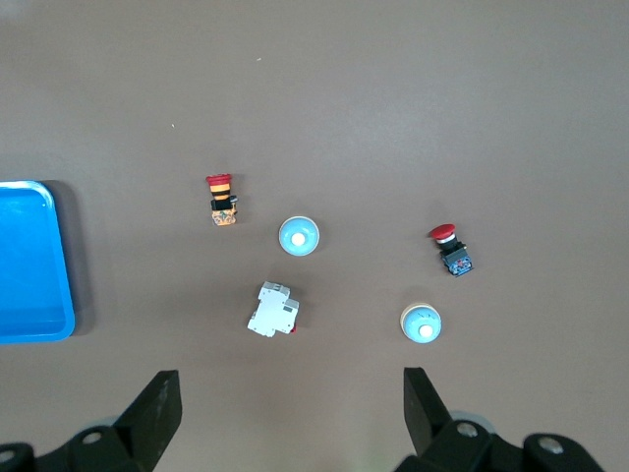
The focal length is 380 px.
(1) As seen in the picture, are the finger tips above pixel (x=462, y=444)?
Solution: Yes.
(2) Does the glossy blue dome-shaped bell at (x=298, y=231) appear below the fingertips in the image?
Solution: No.
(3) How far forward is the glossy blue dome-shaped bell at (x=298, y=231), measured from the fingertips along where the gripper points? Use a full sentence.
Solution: In the gripper's forward direction, the gap from the tips to the glossy blue dome-shaped bell at (x=298, y=231) measures 41.9 cm.
